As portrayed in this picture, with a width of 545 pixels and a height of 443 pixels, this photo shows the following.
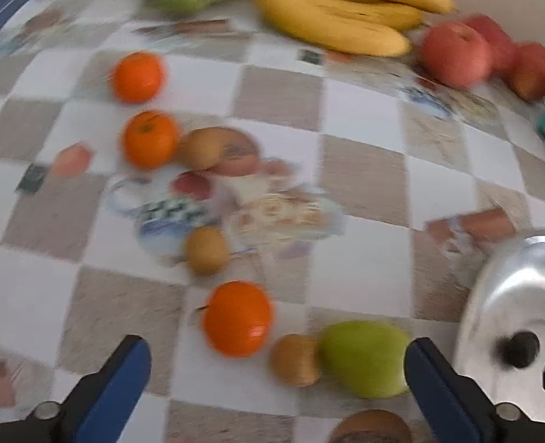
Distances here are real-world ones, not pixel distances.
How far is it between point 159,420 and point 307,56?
29.3 cm

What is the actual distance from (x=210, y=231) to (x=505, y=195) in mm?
244

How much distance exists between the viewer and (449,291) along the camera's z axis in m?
0.20

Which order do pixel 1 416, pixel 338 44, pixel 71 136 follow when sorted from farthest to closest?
pixel 338 44 > pixel 71 136 > pixel 1 416

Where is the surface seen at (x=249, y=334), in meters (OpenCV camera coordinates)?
(-0.010, 0.050, 0.148)

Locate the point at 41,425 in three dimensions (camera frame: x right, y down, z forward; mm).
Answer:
(-54, 46, 57)

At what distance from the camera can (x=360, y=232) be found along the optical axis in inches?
8.37

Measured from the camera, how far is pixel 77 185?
0.20m

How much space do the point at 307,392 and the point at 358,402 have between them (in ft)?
0.10

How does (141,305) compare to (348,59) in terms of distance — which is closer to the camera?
(141,305)

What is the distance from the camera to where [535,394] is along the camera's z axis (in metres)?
0.18

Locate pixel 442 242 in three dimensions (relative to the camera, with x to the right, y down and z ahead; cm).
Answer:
(11.7, 1.3, 21.9)

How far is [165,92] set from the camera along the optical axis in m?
0.24

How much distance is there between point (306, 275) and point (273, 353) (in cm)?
5.1

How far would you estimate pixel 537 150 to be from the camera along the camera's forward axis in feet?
0.96

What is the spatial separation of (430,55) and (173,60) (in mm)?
237

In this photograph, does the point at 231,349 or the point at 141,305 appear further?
the point at 141,305

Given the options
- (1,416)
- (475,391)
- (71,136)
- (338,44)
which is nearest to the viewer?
(475,391)

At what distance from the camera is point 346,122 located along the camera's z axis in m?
0.25

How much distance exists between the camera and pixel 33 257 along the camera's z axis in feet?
0.57

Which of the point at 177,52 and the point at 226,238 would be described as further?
the point at 177,52

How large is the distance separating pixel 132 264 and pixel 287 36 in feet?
0.81

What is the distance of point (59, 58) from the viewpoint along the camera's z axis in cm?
24.5
